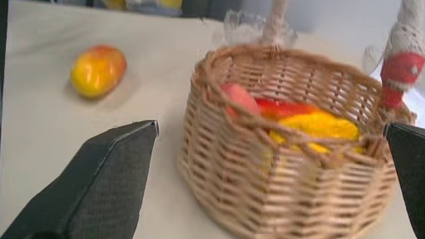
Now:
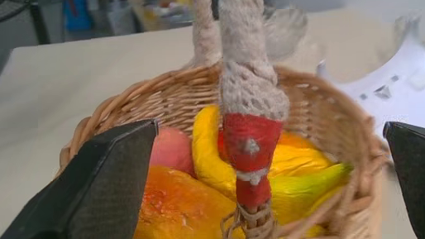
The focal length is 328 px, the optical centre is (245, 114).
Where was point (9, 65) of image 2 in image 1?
[9, 13]
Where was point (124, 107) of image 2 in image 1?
[216, 61]
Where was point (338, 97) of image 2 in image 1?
[360, 85]
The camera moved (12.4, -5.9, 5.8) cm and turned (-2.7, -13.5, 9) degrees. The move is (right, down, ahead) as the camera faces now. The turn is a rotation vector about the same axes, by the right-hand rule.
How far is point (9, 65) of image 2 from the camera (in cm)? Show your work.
Match in image 1: (9, 13)
Lens distortion: small
Corrected for the turn = (9, 13) rotated by (2.7, 13.5, -9) degrees = (97, 38)
Disparity in x = 97 − 9 = 88 px
Pixels from centre = 97 − 245 = -148 px
Depth = (focal length × move right − pixels from centre × move ahead) ÷ disparity = (328 × 12.4 − (-148) × 5.8) ÷ 88 = (4067.2 − (-858.4)) ÷ 88 = 4925.6 ÷ 88 = 56.0 cm
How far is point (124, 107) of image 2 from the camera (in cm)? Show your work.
Match in image 1: (216, 61)
Lens distortion: small
Corrected for the turn = (216, 61) rotated by (2.7, 13.5, -9) degrees = (284, 44)
Disparity in x = 284 − 124 = 160 px
Pixels from centre = 284 − 245 = 39 px
Depth = (focal length × move right − pixels from centre × move ahead) ÷ disparity = (328 × 12.4 − 39 × 5.8) ÷ 160 = (4067.2 − 226.2) ÷ 160 = 3841 ÷ 160 = 24.0 cm
